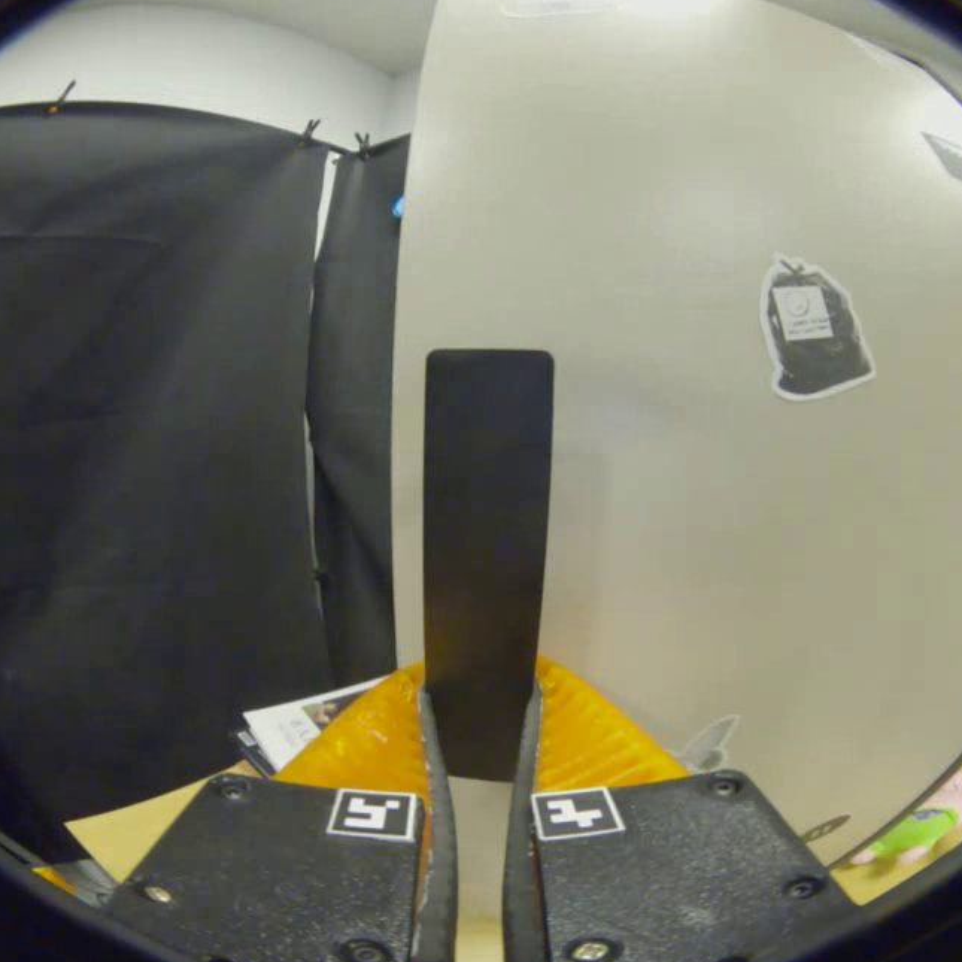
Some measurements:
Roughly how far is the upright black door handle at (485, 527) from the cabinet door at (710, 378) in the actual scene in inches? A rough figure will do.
3 inches
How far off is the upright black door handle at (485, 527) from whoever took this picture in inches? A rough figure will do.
5 inches
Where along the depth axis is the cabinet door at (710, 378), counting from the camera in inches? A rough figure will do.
5 inches
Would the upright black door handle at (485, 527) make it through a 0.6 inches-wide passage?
no
